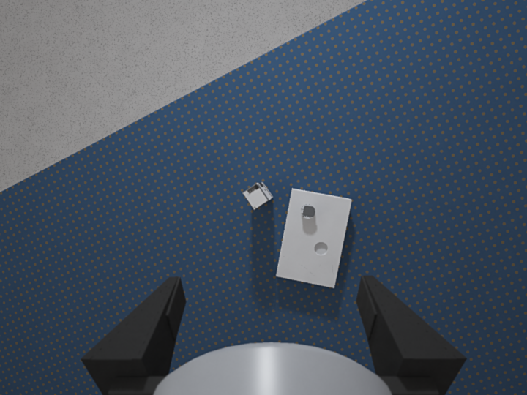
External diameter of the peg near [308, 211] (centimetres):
1.6
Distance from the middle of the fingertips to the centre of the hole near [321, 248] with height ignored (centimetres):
5.3
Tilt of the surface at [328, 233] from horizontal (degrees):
0
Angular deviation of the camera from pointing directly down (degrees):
6
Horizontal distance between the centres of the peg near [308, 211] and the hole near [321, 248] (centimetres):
4.7
